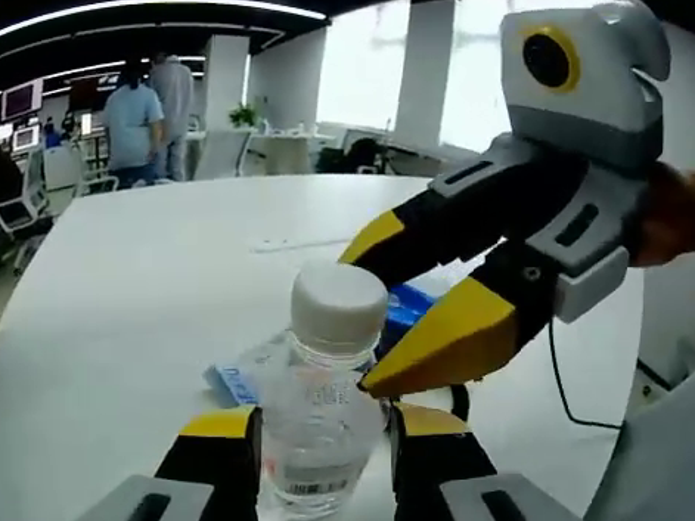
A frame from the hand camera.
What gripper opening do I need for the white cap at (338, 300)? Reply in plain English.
Close to 0.031 m.
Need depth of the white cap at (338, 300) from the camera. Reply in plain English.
Close to 0.095 m.
